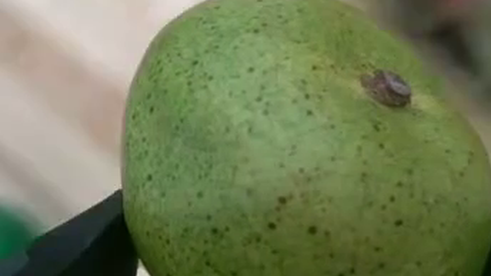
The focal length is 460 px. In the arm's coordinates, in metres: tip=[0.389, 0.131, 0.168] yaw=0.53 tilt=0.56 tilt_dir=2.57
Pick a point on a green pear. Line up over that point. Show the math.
Green pear: pixel (309, 185)
Where the gripper would land: (288, 209)
Gap right in the picture ≈ 0.011 m
Gap up in the picture ≈ 0.005 m
Picture right, in the arm's axes = (cos(yaw), sin(yaw)) = (cos(0.53), sin(0.53)) = (0.863, 0.506)
Picture up, in the arm's axes = (-sin(yaw), cos(yaw)) = (-0.506, 0.863)
Move = gap right × picture right + gap up × picture up = 0.011 × (0.863, 0.506) + 0.005 × (-0.506, 0.863) = (0.007, 0.010) m
New position = tip + move = (0.389, 0.131) + (0.007, 0.010) = (0.396, 0.141) m
Length of the move = √(0.007² + 0.010²) = 0.012 m
Already lined up (within 0.02 m)? 0.012 < 0.02, so yes
